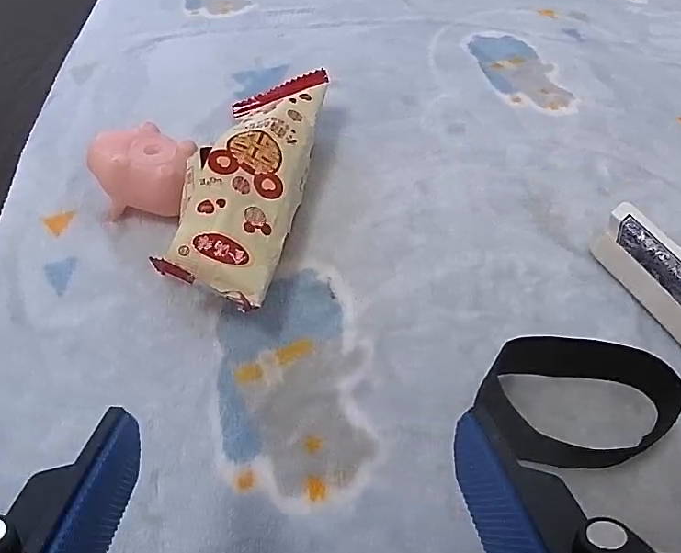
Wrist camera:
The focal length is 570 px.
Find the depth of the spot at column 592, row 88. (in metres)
0.295 m
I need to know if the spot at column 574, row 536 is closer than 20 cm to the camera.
Yes
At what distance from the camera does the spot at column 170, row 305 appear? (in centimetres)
19.3 cm
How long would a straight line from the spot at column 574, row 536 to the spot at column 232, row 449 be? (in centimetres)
11.0 cm
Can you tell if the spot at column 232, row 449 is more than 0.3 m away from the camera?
No
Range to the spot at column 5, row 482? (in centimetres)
14.7 cm
